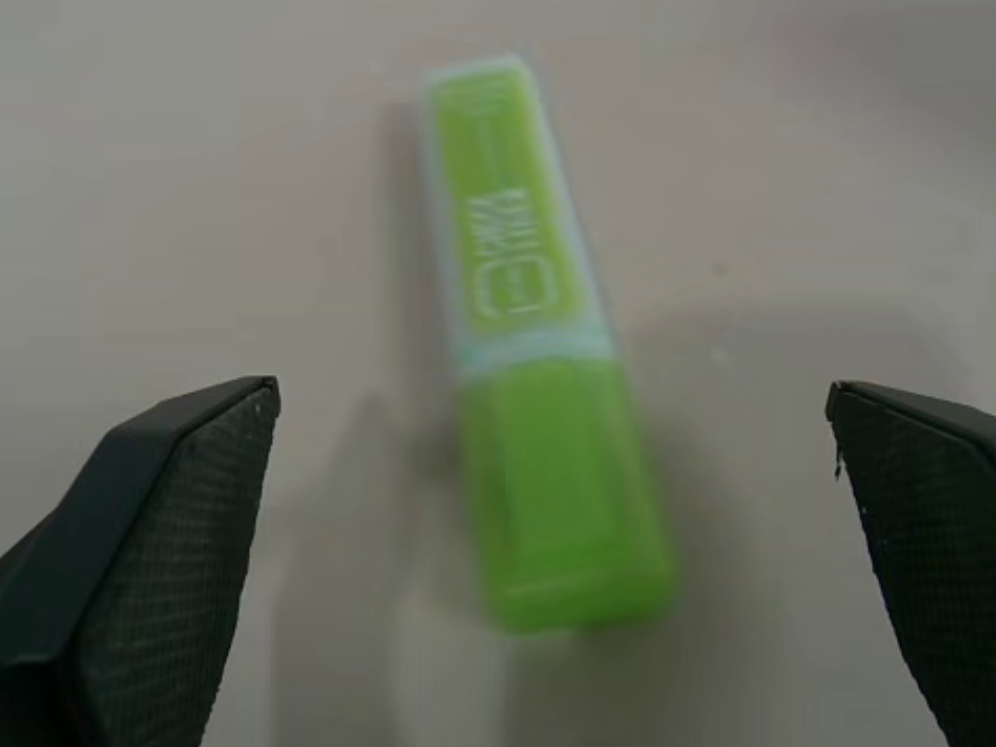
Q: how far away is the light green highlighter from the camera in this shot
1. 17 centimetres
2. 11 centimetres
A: 2
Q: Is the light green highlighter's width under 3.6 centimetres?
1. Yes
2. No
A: 1
